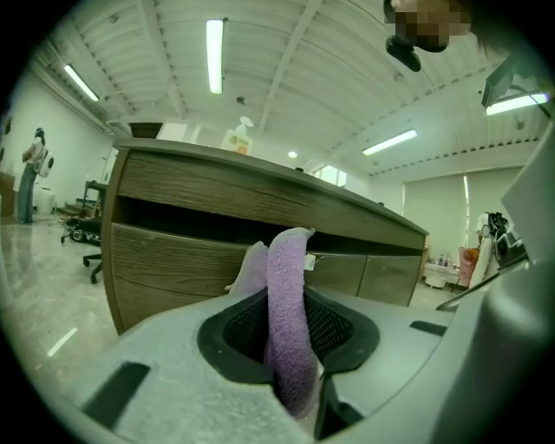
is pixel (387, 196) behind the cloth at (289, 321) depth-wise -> yes
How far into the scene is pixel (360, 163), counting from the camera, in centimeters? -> 340.5 cm
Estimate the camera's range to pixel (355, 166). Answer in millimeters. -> 3659 mm
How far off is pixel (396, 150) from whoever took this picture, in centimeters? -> 231.2 cm
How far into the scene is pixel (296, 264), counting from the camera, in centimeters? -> 9.2 cm
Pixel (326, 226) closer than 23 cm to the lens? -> yes
